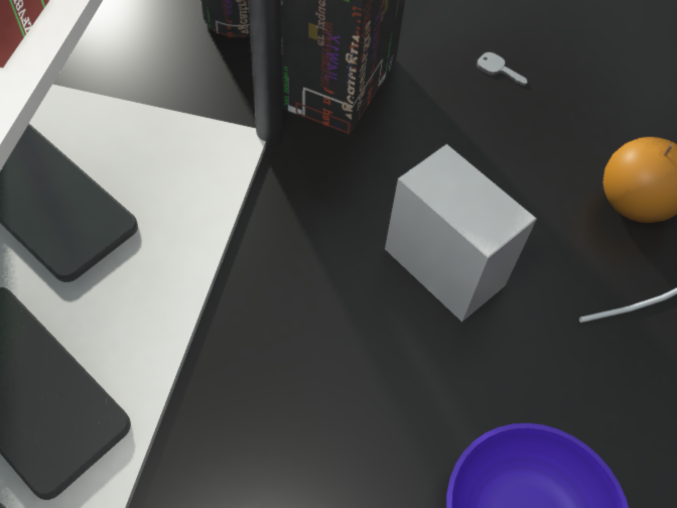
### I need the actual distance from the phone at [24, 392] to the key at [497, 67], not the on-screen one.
45.9 cm

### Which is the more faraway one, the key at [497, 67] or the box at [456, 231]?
the key

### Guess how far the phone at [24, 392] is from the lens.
48.5 cm

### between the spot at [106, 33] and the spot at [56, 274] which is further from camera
the spot at [106, 33]

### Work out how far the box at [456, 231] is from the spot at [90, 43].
38.7 cm

